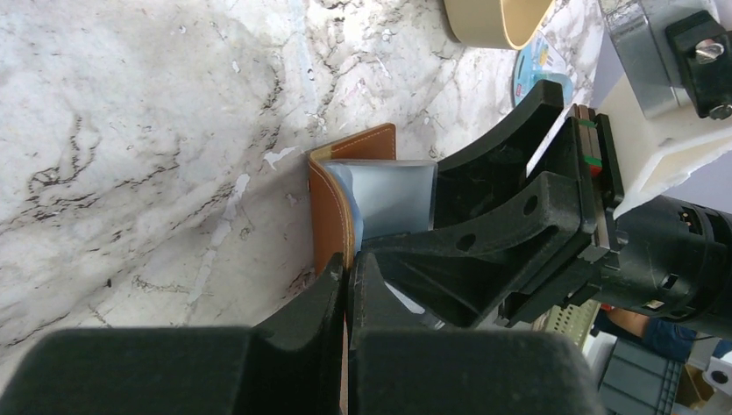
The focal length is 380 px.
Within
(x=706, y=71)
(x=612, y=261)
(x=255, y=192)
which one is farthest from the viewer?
(x=255, y=192)

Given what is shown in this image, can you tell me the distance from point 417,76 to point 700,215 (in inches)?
6.66

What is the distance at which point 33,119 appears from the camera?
114 mm

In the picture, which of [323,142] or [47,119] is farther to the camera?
[323,142]

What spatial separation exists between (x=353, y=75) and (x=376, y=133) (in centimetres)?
3.8

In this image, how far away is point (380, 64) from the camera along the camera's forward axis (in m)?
0.221

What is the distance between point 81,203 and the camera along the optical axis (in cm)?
12.9

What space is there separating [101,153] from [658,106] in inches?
7.12

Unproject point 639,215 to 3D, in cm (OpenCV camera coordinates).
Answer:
(11.4, 0.3, 15.6)

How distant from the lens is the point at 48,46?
0.112 metres

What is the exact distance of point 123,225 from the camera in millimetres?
140

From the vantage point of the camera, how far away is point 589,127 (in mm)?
151

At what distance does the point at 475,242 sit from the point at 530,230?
0.029 m

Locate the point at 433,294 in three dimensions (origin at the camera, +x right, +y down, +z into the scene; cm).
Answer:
(3.5, 4.5, 19.5)

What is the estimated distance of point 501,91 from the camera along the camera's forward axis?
358 millimetres

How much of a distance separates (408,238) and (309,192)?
0.063 meters

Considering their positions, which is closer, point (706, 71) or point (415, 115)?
point (706, 71)

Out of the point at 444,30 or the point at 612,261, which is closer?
the point at 612,261

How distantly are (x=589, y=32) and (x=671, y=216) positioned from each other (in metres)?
0.476

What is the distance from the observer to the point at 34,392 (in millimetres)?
30

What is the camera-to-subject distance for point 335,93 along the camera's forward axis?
0.662 ft

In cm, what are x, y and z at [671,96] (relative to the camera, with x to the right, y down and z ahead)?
(9.1, -3.3, 11.2)

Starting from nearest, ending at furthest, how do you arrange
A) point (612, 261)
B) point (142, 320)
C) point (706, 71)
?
point (706, 71) < point (612, 261) < point (142, 320)
